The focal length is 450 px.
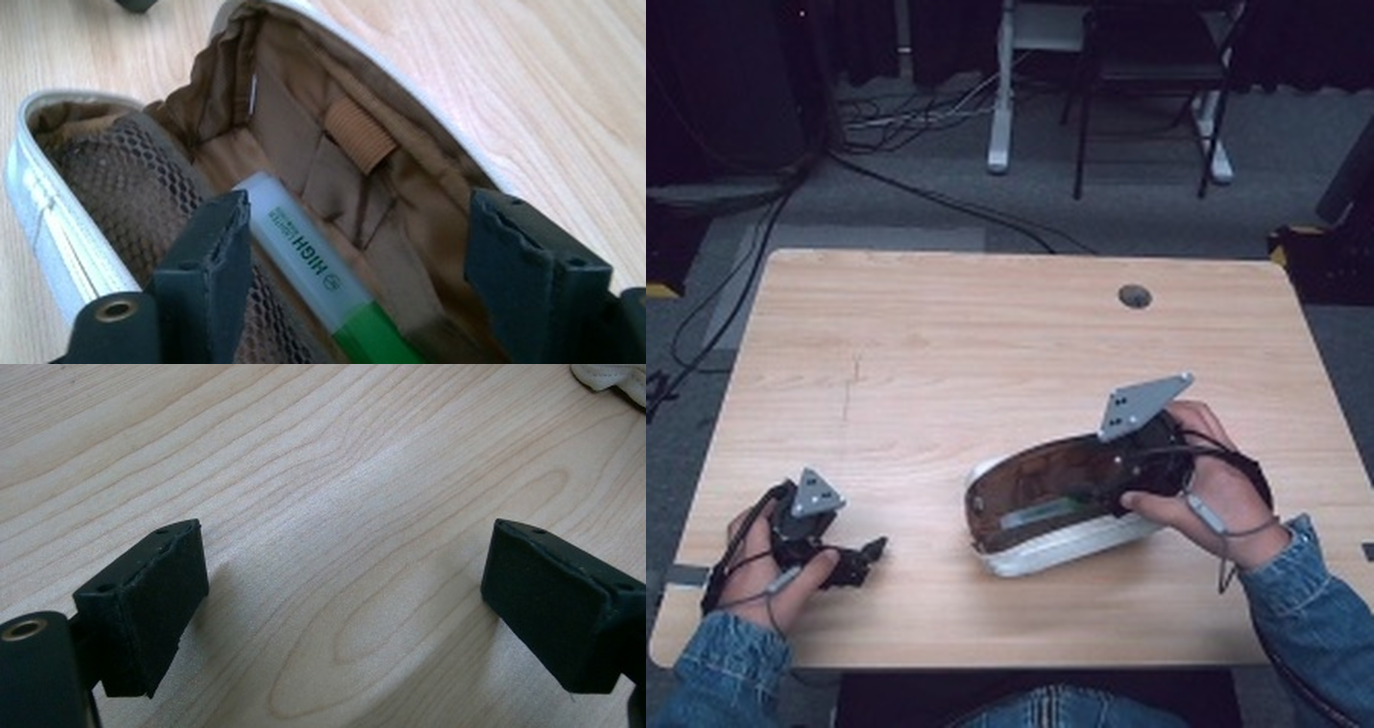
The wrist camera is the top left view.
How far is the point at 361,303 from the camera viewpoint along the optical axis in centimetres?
19.2

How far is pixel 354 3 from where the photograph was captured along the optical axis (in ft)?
0.94

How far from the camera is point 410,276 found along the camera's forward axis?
16.4 centimetres

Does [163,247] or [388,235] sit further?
[388,235]

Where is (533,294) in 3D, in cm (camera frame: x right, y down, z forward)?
(3.5, 1.9, 7.5)

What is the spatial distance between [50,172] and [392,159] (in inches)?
4.07

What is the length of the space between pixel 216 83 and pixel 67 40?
0.13m

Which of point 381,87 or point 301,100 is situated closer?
point 381,87

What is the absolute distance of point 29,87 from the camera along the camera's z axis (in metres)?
0.25

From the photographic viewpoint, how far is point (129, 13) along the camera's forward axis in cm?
27.3

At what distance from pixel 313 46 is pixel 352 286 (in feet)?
0.34

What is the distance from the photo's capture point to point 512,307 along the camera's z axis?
0.08 m

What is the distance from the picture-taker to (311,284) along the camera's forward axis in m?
0.20

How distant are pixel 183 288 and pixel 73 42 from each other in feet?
0.82

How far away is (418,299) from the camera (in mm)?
162

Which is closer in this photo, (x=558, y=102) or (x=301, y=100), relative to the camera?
(x=301, y=100)

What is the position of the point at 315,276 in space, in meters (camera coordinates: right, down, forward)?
(-0.003, 0.041, 0.196)

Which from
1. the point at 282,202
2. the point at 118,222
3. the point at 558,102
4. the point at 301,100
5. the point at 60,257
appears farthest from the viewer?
the point at 558,102

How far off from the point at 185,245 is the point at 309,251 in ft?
0.41

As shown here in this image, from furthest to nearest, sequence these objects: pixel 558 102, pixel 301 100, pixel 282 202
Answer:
pixel 558 102
pixel 282 202
pixel 301 100

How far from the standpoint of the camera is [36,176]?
0.13 metres

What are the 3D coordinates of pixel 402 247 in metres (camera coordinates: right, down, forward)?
(0.030, 0.024, 0.168)
